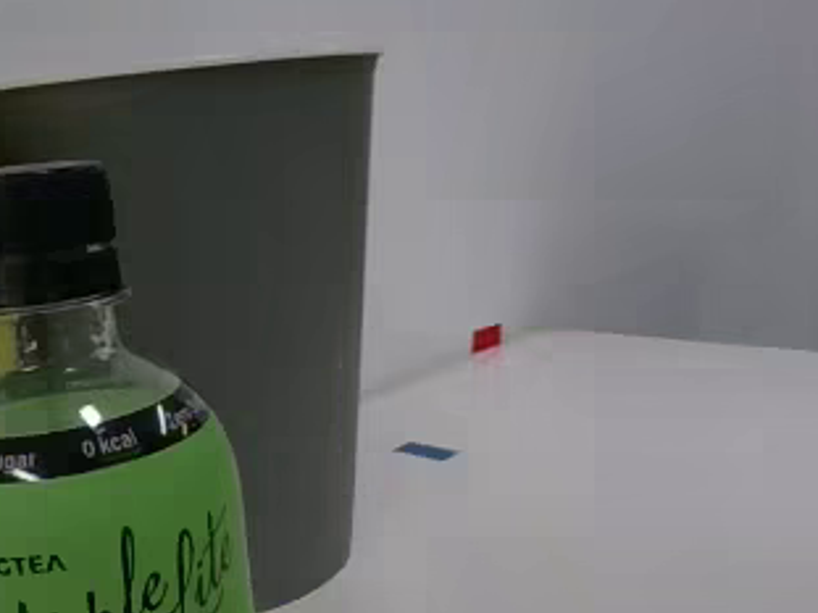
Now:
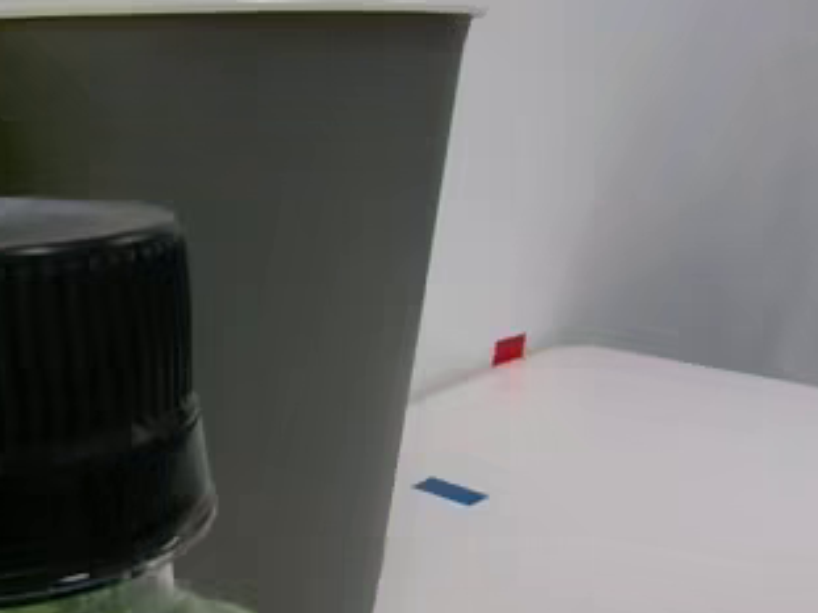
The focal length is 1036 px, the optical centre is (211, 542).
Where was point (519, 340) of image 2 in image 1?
[495, 329]
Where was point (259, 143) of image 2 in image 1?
[215, 162]
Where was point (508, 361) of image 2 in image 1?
[487, 348]
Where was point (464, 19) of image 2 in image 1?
[370, 58]
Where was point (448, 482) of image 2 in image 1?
[424, 444]
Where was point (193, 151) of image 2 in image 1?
[167, 171]
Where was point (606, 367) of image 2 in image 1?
[574, 347]
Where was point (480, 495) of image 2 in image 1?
[450, 452]
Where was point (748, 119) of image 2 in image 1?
[697, 119]
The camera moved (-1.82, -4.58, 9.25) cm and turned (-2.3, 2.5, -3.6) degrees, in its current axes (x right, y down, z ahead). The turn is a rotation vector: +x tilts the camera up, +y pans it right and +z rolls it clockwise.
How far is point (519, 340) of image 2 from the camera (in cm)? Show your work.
Match in image 1: (495, 329)
Lens distortion: small
With the camera's turn undone = (495, 329) rotated by (2.3, -2.5, 3.6) degrees = (463, 305)
Parallax in x = 463 - 519 = -56 px
Pixels from centre = 463 - 211 = 252 px
Depth = (focal length * move right - pixels from centre * move ahead) / parallax = (1036 * (-1.82) - 252 * 9.25) / (-56) = (-1885.52 - 2331) / (-56) = -4216.52 / (-56) = 75.3 cm
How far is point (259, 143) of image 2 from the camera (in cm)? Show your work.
Match in image 1: (215, 162)
Lens distortion: small
With the camera's turn undone = (215, 162) rotated by (2.3, -2.5, 3.6) degrees = (195, 114)
Parallax in x = 195 - 259 = -64 px
Pixels from centre = 195 - 211 = -16 px
Depth = (focal length * move right - pixels from centre * move ahead) / parallax = (1036 * (-1.82) - (-16) * 9.25) / (-64) = (-1885.52 - (-148)) / (-64) = -1737.52 / (-64) = 27.1 cm
